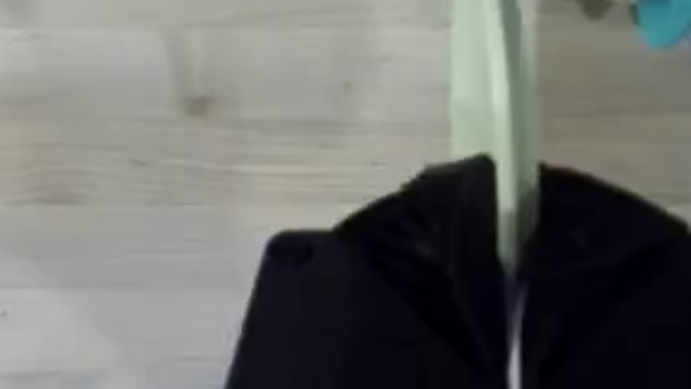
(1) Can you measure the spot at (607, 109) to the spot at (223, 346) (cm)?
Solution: The distance is about 23.8 centimetres.
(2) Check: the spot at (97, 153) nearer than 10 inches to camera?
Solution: No.
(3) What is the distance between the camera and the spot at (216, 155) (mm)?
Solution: It's about 474 millimetres away.
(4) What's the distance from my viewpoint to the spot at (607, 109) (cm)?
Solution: It's roughly 42.9 centimetres from the lens.
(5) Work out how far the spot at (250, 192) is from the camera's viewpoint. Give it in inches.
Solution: Close to 18.7 inches.
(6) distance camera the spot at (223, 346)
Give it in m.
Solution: 0.497 metres, roughly.
